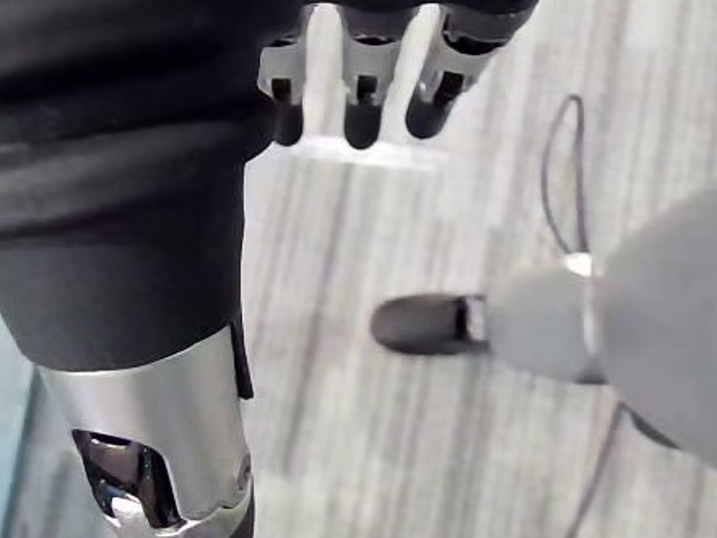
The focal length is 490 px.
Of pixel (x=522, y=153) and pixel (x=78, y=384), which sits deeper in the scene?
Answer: Pixel (x=522, y=153)
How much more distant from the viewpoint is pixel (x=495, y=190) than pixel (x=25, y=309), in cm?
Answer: 54.1 centimetres
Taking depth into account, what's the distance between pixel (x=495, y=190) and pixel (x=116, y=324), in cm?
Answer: 58.1 centimetres
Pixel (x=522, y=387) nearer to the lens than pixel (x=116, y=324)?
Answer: No
